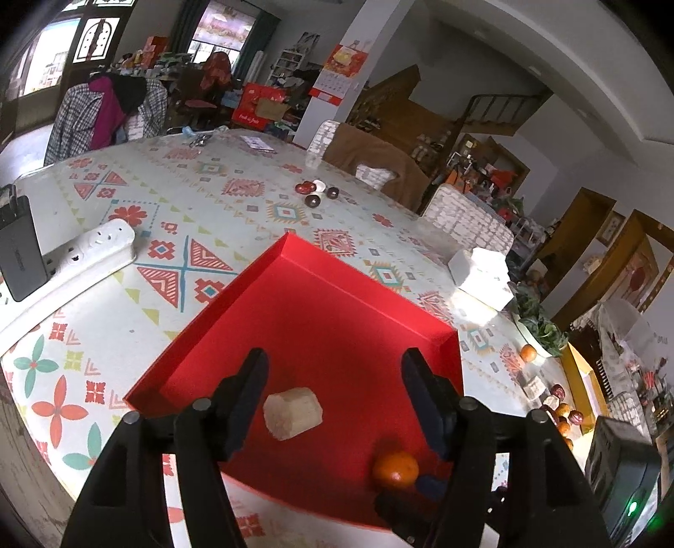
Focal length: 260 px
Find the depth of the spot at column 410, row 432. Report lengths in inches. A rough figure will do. 8
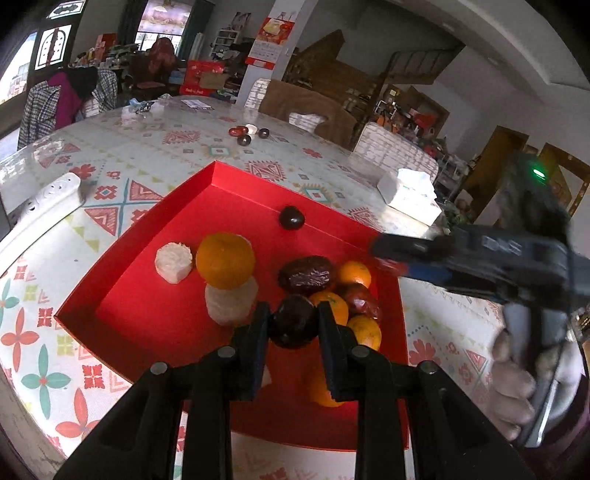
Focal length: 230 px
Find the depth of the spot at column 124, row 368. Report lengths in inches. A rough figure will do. 4
